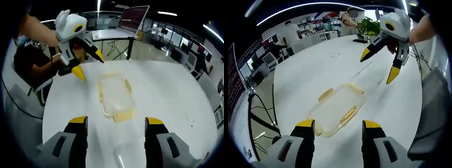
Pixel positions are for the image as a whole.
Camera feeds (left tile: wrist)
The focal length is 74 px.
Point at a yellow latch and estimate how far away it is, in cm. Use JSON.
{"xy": [125, 114], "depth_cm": 20.8}
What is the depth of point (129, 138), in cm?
16.0
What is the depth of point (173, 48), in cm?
284.2
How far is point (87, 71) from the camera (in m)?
0.336
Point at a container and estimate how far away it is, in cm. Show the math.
Pixel: (115, 92)
Edges: (100, 101), (132, 92)
Apparent span = sqrt((132 - 100)**2 + (101 - 92)**2) = 33 px
Physical span ~ 11.6 cm
Depth = focal length * physical span / apparent span = 74 * 11.6 / 33 = 26.0 cm
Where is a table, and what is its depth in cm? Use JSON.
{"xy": [73, 101], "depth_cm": 22.1}
